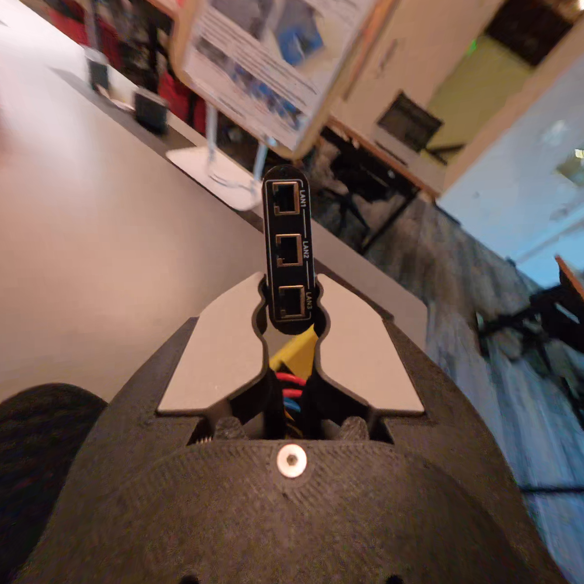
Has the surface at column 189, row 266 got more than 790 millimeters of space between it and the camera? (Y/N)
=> N
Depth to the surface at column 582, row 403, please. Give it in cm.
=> It's roughly 209.6 centimeters from the lens.
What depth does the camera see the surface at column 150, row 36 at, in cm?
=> Around 197.5 centimeters.
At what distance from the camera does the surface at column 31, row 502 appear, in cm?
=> The camera is 19.6 centimeters from the surface at column 31, row 502.
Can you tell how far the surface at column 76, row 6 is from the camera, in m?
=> Estimated at 2.039 meters.
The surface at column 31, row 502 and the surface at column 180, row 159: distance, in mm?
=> The distance is about 623 millimeters.
